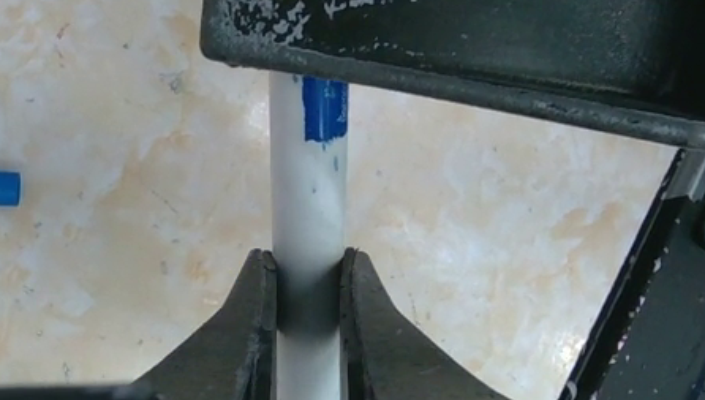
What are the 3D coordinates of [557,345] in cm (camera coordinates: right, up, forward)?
(11.3, -8.1, 38.8)

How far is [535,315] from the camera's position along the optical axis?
384 mm

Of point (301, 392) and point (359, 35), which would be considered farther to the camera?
point (301, 392)

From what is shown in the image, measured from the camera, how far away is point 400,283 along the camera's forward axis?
35.5cm

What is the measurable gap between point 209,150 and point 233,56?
0.223 metres

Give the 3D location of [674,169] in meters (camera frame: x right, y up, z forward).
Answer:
(0.198, 0.019, 0.433)

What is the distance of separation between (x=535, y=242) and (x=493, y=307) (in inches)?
1.75

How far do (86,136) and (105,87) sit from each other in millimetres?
24

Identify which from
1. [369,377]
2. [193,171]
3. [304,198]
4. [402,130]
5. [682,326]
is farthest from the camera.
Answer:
[682,326]

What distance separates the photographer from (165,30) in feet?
1.046

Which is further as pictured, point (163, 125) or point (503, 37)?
point (163, 125)

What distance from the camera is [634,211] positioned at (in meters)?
0.415

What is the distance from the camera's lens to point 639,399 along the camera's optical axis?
0.400 m

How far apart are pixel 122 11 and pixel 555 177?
0.819 ft

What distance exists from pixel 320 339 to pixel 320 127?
0.150 ft

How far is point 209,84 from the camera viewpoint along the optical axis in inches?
12.79

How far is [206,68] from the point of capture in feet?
1.066

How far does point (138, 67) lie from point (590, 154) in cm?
25.9

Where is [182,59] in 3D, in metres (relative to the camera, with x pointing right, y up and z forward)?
(-0.082, 0.067, 0.321)

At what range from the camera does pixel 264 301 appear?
0.379 feet

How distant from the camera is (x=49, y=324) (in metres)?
0.291

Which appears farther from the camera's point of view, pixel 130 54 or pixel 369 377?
pixel 130 54

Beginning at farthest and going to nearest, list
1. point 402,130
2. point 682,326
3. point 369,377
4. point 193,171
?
point 682,326 > point 402,130 > point 193,171 > point 369,377
